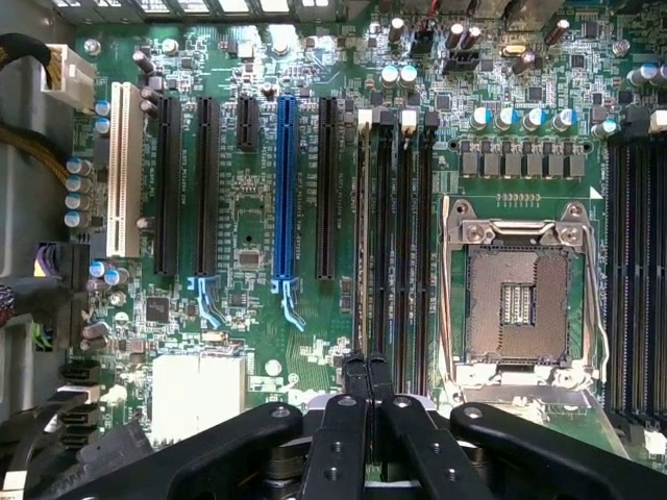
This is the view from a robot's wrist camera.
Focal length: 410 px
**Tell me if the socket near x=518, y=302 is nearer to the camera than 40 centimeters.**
yes

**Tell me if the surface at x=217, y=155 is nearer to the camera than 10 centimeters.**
no

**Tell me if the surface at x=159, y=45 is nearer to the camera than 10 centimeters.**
no

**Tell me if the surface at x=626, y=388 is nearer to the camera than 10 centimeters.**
no

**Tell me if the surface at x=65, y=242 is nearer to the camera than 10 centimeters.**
no

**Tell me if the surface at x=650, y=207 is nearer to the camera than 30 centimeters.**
yes

